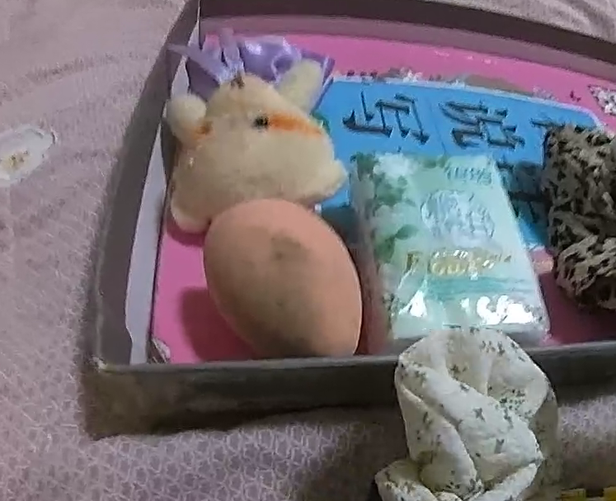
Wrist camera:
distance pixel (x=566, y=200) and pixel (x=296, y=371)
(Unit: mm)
Measured point to point, pixel (x=566, y=200) and pixel (x=296, y=371) are 134 millimeters apart.
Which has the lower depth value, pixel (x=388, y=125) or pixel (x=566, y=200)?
Of pixel (x=388, y=125) and pixel (x=566, y=200), the camera is closer to pixel (x=566, y=200).
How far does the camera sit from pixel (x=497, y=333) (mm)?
The distance from the camera to pixel (x=497, y=333) is 107 millimeters.
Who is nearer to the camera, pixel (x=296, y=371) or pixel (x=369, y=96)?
Pixel (x=296, y=371) and pixel (x=369, y=96) differ in depth, and the closer of them is pixel (x=296, y=371).
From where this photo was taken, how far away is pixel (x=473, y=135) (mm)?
Seen from the camera, pixel (x=473, y=135) lies at a depth of 230 millimeters.
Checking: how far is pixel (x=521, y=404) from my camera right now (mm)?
Measured from the camera, pixel (x=521, y=404) is 105 millimeters away.
